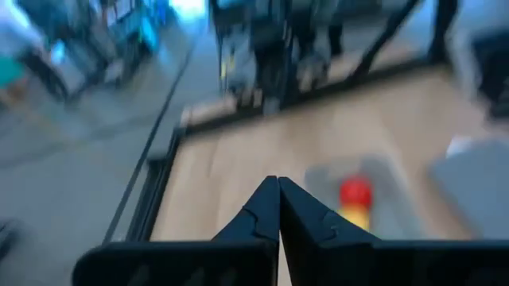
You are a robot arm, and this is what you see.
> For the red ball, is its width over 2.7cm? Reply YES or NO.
YES
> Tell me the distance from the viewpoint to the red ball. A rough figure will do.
42cm
